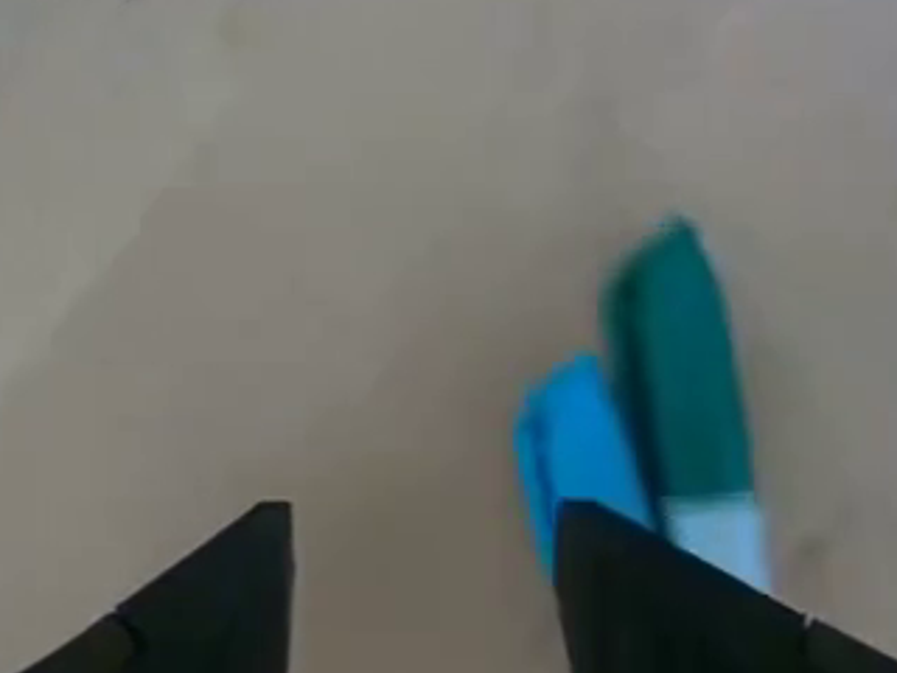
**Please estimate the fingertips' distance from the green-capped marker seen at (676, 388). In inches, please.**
approximately 1.8 in

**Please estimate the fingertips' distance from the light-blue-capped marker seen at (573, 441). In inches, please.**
approximately 1.2 in

